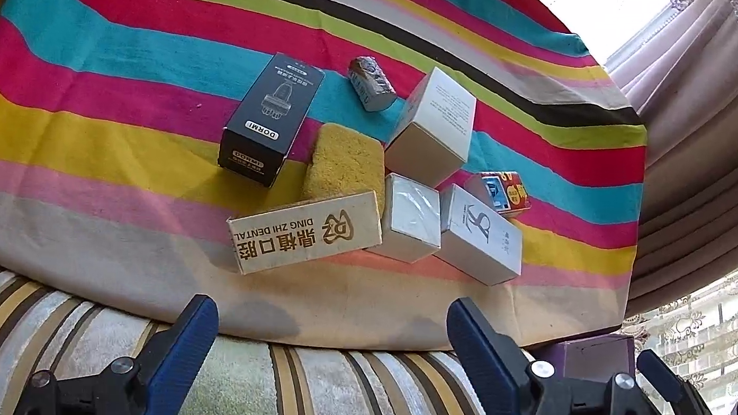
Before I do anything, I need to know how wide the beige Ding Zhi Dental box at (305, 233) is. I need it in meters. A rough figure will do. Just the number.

0.03

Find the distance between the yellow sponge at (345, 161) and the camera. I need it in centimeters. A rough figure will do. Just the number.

20

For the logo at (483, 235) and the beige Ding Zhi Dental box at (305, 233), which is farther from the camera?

logo

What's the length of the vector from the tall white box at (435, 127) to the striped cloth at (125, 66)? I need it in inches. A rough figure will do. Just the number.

9

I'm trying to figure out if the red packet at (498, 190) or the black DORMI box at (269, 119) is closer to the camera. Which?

black DORMI box

